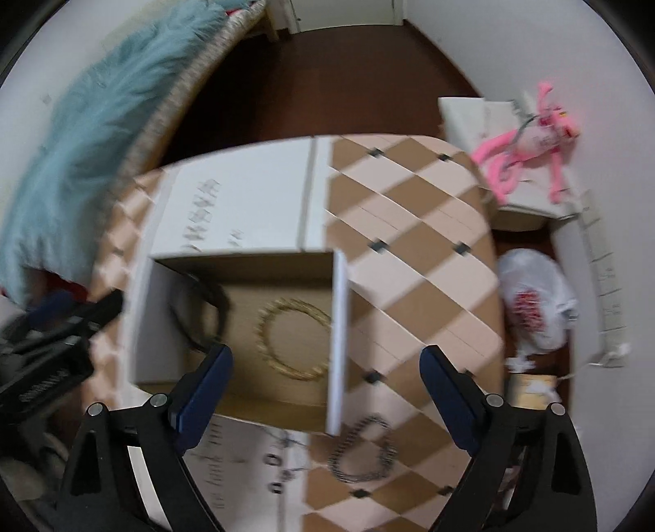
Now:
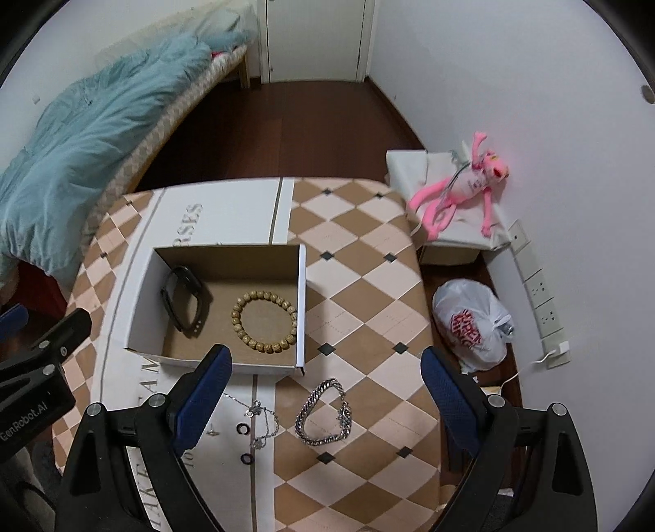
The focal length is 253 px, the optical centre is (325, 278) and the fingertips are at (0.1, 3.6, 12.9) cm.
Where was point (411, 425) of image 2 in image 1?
[457, 465]
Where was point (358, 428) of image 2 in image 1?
[400, 466]
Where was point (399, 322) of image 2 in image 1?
[466, 342]
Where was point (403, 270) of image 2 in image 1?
[476, 267]
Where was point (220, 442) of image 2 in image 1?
[248, 469]
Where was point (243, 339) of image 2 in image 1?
[269, 363]
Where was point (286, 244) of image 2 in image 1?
[316, 249]
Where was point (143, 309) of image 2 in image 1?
[149, 334]
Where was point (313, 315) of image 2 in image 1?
[358, 332]
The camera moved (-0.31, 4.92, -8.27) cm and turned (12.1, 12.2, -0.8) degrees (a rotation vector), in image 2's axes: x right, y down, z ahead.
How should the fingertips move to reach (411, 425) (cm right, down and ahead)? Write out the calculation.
Match in image 1: (457, 465)
Lens distortion: too large to triangulate
Depth by eye ≈ 22.6 cm
Right of the camera ≈ 9.2 cm
Down from the camera ≈ 15.8 cm
Offset = (right, down, depth) − fingertips = (9.2, 15.8, 22.6) − (0.1, 3.6, 12.9) = (9.1, 12.2, 9.7) cm
Between the fingers? no
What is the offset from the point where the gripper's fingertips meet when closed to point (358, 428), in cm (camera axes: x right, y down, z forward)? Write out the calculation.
Match in image 1: (400, 466)
Lens distortion: too large to triangulate
Depth by eye ≈ 22.6 cm
Right of the camera ≈ 3.4 cm
Down from the camera ≈ 15.4 cm
Offset = (right, down, depth) − fingertips = (3.4, 15.4, 22.6) − (0.1, 3.6, 12.9) = (3.3, 11.8, 9.7) cm
Between the fingers? no
